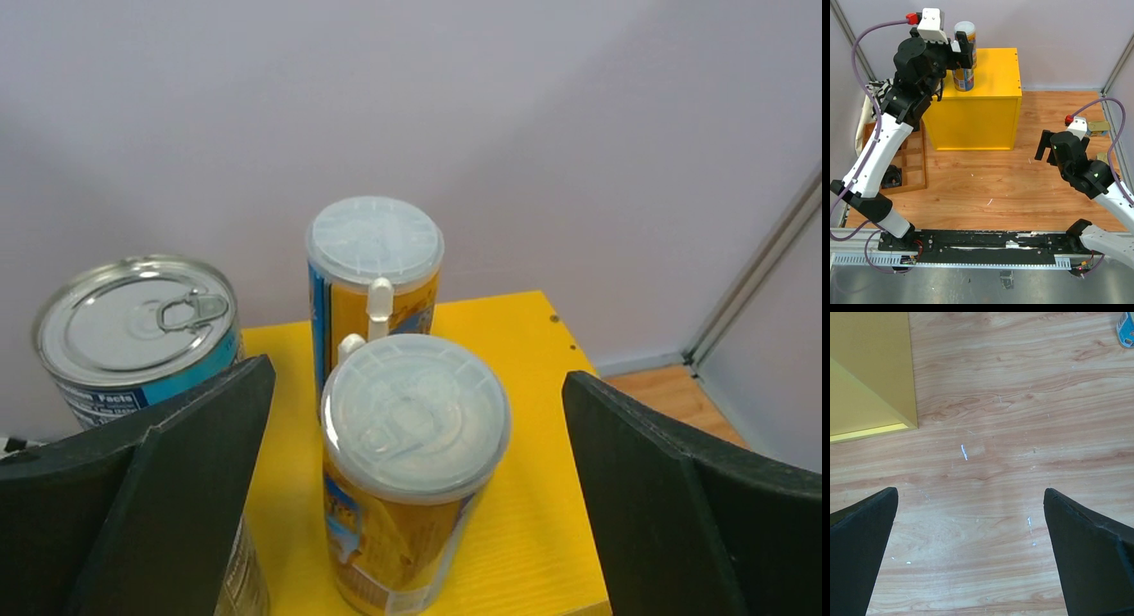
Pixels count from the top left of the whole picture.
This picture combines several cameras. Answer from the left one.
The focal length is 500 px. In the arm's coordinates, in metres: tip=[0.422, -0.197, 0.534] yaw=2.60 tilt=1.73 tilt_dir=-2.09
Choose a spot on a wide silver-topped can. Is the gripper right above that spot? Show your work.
Wide silver-topped can: pixel (135, 337)
Where the gripper would land: (408, 424)
Offset right in the picture ≈ -0.120 m
Offset up in the picture ≈ 0.056 m
Picture right, in the arm's axes = (cos(yaw), sin(yaw)) = (cos(2.60), sin(2.60)) = (-0.857, 0.516)
Picture up, in the arm's axes = (-sin(yaw), cos(yaw)) = (-0.516, -0.857)
Move = offset right × picture right + offset up × picture up = -0.120 × (-0.857, 0.516) + 0.056 × (-0.516, -0.857) = (0.074, -0.110) m
Target = tip + move = (0.422, -0.197) + (0.074, -0.110) = (0.496, -0.307) m
Length of the move = √(0.074² + (-0.110)²) = 0.133 m
Lined up (within 0.02 m)? 0.133 ≥ 0.02, so no
